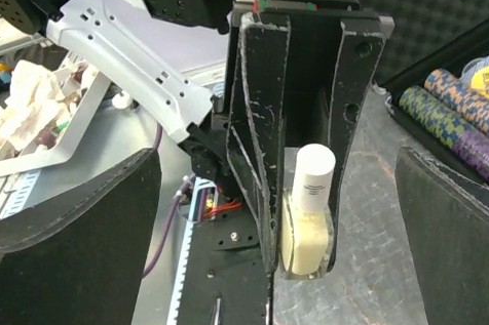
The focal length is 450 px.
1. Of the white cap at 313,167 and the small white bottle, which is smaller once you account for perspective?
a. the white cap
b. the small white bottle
a
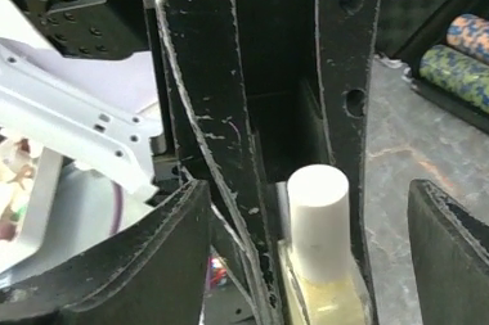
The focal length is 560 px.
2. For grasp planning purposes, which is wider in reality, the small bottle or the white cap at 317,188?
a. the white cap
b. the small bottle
b
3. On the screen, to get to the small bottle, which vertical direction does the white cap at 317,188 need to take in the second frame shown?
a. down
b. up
a
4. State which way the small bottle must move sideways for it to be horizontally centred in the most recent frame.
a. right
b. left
b
